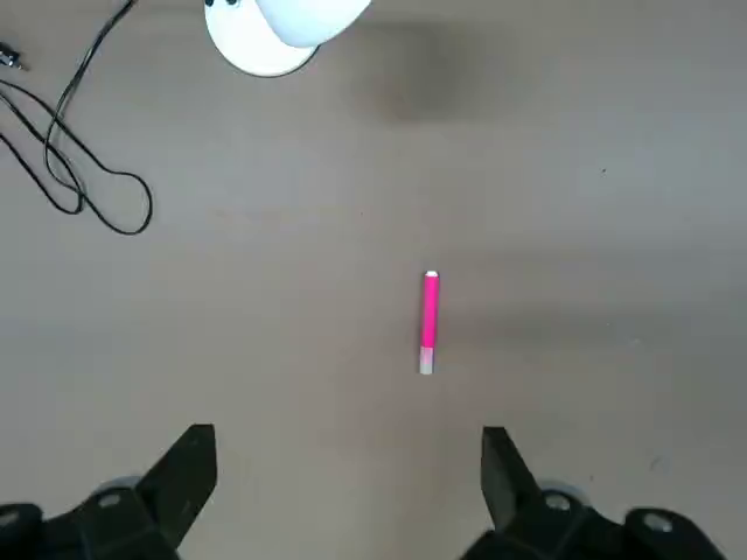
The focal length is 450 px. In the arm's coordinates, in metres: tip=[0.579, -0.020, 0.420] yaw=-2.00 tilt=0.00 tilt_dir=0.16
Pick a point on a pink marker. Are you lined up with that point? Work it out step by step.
Pink marker: pixel (432, 277)
Going straight down, the gripper lands at: (375, 285)
Offset right in the image ~ 0.071 m
Offset up in the image ~ 0.011 m
Image right, in the arm's axes = (cos(yaw), sin(yaw)) = (cos(-2.00), sin(-2.00)) = (-0.416, -0.909)
Image up, in the arm's axes = (-sin(yaw), cos(yaw)) = (0.909, -0.416)
Move = offset right * image right + offset up * image up = 0.071 * (-0.416, -0.909) + 0.011 * (0.909, -0.416) = (-0.020, -0.069) m
Target = tip + move = (0.579, -0.020) + (-0.020, -0.069) = (0.559, -0.089) m
Length of the move = sqrt((-0.020)**2 + (-0.069)**2) = 0.072 m
Lined up (within 0.02 m)? 0.072 >= 0.02, so no
